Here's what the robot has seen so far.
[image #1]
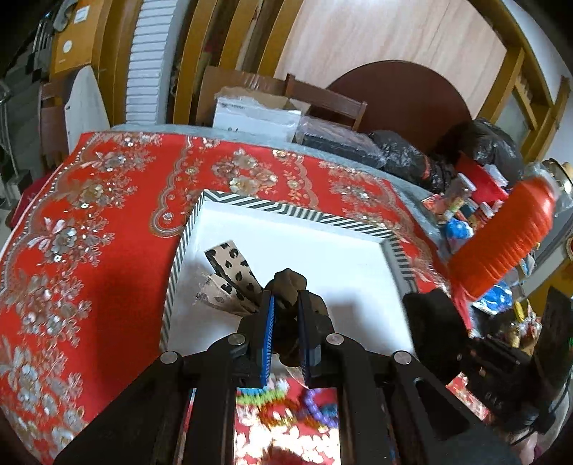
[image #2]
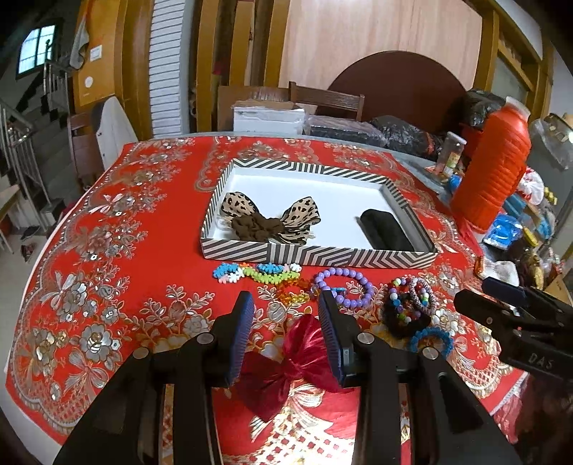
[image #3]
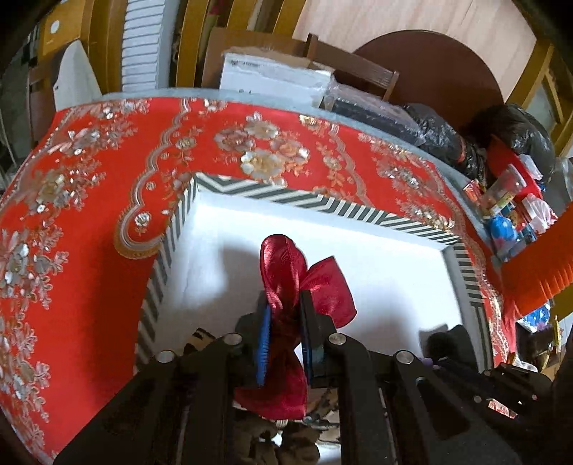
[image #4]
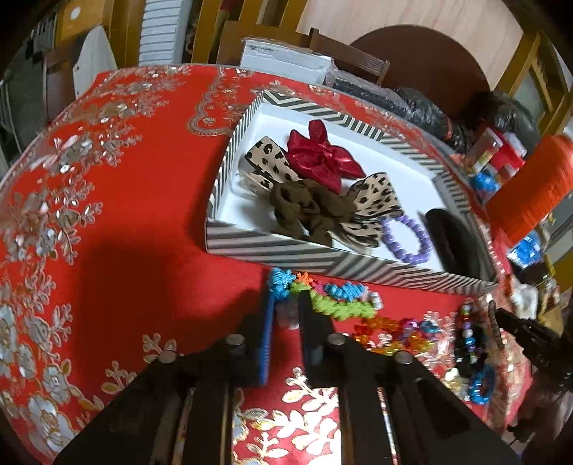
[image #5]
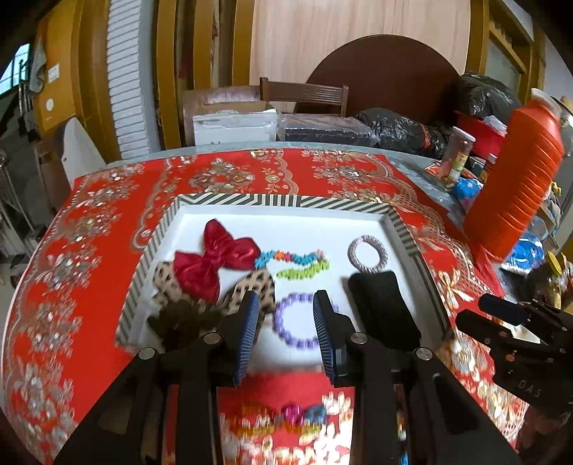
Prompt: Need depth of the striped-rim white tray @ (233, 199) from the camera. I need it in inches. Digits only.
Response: 12.0

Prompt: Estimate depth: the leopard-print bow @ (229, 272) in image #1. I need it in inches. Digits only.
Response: 5.6

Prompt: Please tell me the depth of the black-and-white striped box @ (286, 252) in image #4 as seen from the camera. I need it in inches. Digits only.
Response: 5.0

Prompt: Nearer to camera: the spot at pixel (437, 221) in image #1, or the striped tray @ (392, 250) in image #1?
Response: striped tray @ (392, 250) in image #1

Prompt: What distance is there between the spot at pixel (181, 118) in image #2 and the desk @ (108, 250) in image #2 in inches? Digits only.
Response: 41.6

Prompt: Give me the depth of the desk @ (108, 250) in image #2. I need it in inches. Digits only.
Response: 9.7

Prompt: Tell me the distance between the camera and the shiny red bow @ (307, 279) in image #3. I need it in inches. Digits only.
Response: 4.8

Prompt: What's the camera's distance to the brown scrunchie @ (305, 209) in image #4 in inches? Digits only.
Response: 5.5

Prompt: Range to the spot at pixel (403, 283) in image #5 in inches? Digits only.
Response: 10.0

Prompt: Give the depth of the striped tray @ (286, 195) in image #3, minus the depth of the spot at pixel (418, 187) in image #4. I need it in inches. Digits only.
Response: -4.0

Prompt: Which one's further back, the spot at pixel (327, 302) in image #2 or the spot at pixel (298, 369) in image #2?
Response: spot at pixel (298, 369) in image #2

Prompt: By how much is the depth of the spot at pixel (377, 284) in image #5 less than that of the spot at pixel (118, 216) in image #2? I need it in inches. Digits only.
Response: 3.4

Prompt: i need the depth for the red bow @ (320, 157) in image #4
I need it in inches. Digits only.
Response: 7.2

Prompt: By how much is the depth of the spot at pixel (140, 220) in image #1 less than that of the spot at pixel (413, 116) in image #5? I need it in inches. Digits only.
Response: 29.0

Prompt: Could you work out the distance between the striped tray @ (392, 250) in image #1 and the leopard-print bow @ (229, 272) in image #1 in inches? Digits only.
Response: 12.5

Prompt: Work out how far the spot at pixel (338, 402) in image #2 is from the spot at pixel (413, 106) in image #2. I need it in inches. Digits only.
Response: 59.7

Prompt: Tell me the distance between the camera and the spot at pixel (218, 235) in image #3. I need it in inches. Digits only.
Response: 6.9

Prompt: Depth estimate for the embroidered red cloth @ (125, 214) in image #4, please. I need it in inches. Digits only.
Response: 5.3

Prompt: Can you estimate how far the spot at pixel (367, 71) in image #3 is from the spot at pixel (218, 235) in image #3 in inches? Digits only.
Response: 33.4

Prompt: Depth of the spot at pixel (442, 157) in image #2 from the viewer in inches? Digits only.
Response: 21.4

